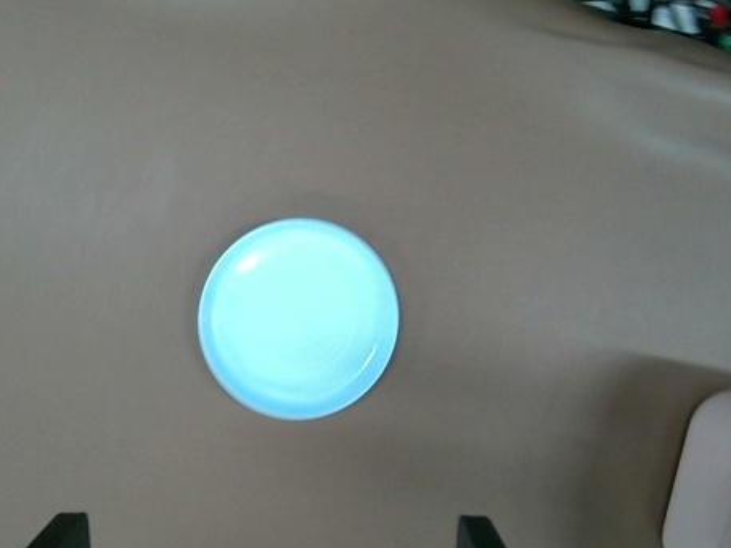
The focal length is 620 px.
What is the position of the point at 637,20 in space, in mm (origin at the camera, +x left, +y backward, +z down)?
(-265, -651, -248)

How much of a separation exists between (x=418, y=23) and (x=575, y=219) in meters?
0.243

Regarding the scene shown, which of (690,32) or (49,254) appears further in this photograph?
(690,32)

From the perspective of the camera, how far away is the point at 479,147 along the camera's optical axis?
620mm

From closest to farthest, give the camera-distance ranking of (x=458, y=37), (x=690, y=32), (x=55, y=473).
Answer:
1. (x=55, y=473)
2. (x=458, y=37)
3. (x=690, y=32)

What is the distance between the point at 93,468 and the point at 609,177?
575 mm

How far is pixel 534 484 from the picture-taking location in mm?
624

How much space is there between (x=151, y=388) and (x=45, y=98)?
11.29 inches

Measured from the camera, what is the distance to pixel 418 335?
0.610 m

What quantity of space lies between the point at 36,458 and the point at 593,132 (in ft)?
2.047

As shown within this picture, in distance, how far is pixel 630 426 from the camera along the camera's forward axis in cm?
63.9

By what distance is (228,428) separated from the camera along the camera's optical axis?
58.2cm

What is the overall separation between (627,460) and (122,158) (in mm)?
577

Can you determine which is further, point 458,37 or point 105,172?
point 458,37

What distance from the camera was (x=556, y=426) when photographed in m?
0.628

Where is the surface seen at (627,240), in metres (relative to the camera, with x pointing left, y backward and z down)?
(-0.257, -0.641, -0.032)

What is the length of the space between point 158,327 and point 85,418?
0.112m

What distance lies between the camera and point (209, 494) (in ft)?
1.896

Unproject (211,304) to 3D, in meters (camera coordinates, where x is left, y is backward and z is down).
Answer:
(0.143, -0.568, 0.028)

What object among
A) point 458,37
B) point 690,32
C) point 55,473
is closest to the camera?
point 55,473

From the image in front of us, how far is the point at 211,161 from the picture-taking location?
583 millimetres

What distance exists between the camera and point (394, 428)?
1.985 feet

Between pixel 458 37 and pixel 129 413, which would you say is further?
pixel 458 37
